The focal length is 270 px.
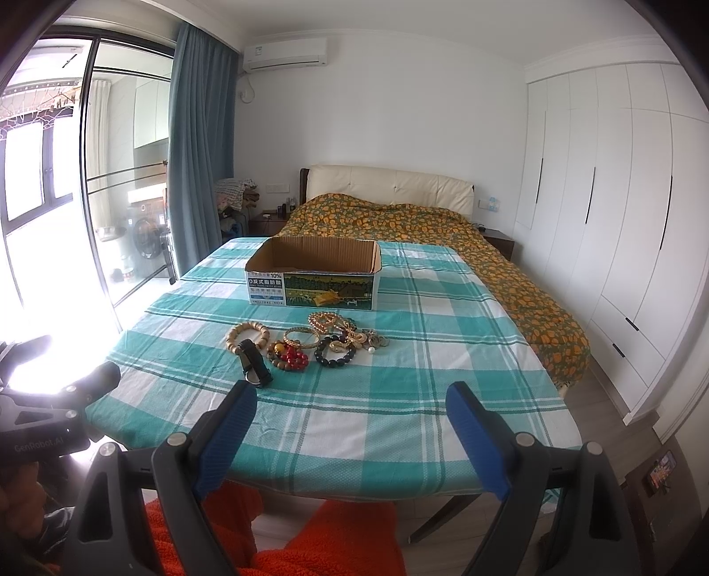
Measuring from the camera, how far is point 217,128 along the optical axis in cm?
200.7

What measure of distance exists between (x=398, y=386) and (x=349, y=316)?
20.4 centimetres

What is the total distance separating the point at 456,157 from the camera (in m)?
2.34

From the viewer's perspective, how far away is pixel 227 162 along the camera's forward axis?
7.966 feet

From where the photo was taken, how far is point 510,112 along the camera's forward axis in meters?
1.99

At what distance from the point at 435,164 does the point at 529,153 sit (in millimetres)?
1124

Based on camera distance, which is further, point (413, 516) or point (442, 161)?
point (442, 161)

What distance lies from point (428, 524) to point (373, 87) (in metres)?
3.14

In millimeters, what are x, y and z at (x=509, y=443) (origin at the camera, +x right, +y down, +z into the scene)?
(58, 49, 77)

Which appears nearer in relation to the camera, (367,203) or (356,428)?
(356,428)

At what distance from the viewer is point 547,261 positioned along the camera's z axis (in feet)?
6.70

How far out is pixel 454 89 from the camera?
1967 mm

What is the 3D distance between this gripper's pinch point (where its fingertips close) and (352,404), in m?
0.25

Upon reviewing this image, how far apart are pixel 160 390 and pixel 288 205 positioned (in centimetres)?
266.5

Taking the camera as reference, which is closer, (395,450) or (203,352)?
(395,450)

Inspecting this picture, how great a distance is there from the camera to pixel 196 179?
1682mm

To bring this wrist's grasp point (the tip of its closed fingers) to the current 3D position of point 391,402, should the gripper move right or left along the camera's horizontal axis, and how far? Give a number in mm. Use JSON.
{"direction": "right", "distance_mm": 59}

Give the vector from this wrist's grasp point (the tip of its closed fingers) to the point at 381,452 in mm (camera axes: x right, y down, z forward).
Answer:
(38, 141, 169)

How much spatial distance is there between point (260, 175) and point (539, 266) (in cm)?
300.6

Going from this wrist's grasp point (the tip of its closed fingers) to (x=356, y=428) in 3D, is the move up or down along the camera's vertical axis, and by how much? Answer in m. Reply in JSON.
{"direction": "down", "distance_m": 0.121}

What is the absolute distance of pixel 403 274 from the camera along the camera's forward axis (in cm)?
74.7

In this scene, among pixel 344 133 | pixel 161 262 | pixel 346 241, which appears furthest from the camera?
pixel 344 133

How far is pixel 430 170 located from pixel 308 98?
57.11 inches

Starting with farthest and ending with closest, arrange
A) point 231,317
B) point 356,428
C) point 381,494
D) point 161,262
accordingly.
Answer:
point 161,262
point 231,317
point 356,428
point 381,494

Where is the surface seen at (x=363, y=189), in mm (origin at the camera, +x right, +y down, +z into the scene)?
(129, -1105, 2413)

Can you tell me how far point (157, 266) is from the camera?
1.97m

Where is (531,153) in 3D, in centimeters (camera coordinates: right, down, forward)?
(193.8, -163.1, 208.5)
